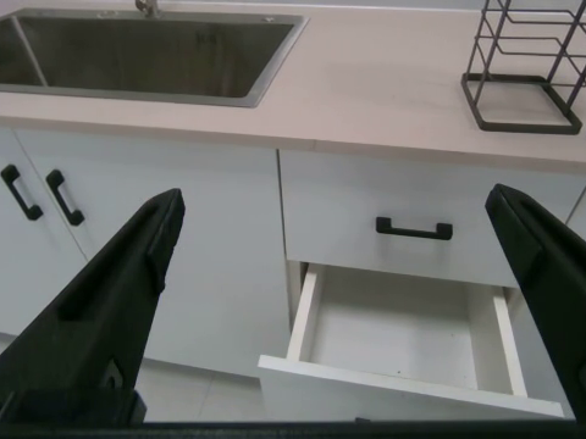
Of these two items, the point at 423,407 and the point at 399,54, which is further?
the point at 399,54

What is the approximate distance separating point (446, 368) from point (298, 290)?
0.943 feet

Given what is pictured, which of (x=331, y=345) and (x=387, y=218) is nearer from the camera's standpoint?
(x=387, y=218)

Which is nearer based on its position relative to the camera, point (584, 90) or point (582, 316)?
point (582, 316)

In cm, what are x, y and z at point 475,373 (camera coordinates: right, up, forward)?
(31.0, -26.2, 66.3)

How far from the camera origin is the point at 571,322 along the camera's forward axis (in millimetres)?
87

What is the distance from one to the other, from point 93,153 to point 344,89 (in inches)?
14.29

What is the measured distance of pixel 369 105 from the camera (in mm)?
533

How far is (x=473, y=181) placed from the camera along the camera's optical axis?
1.575ft

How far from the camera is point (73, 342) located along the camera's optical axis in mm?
76

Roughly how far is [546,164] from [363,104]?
0.232 m

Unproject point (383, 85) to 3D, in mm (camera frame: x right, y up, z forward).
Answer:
(133, 194, 581)

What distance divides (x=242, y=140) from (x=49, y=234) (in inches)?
17.85

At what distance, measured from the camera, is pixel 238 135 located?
0.486 meters

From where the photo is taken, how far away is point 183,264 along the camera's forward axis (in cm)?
70.0

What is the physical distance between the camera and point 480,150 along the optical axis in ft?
1.445

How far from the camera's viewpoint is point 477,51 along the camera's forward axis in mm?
673
